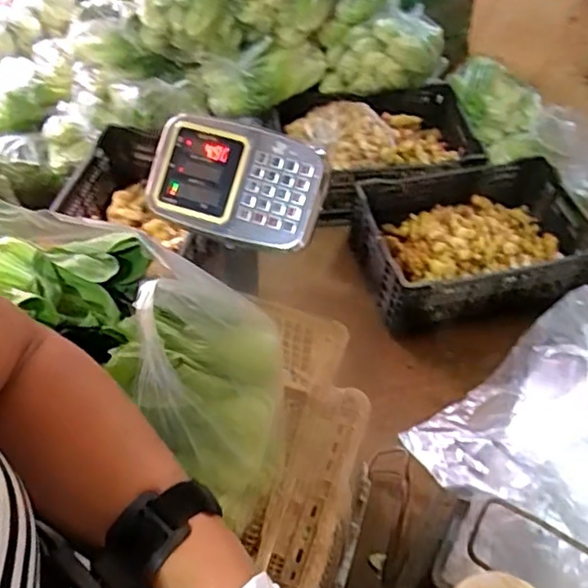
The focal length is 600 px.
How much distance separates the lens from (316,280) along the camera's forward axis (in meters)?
1.837

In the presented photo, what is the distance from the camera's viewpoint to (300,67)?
6.394 feet

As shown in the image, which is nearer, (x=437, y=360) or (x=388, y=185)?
(x=437, y=360)

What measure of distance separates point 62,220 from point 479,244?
47.76 inches

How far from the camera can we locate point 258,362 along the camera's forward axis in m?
0.615

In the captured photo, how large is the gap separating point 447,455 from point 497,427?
0.354 feet

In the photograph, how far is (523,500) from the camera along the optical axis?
932 mm

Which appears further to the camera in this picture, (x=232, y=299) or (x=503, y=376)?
(x=503, y=376)

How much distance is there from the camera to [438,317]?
5.189ft

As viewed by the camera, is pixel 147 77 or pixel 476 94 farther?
pixel 476 94

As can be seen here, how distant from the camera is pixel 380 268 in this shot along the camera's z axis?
1556 mm

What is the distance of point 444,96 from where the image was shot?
196.7 cm

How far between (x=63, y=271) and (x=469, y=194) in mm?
1351

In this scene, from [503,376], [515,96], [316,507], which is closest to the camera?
[316,507]

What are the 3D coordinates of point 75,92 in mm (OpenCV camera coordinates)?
(-656, -602, 1844)

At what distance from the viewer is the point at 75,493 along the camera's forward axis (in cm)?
32.8

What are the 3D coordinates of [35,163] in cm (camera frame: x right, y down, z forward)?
(-75.8, -38.1, 179.0)

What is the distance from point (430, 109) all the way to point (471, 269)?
61.4 cm

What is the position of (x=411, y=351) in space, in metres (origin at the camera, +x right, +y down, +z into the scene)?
(0.318, 0.156, 1.608)

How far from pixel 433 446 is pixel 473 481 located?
0.345 ft

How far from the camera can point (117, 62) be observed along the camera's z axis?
1824mm

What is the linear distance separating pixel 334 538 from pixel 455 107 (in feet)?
4.981

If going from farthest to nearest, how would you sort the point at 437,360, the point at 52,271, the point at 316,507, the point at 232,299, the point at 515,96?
the point at 515,96 → the point at 437,360 → the point at 316,507 → the point at 52,271 → the point at 232,299
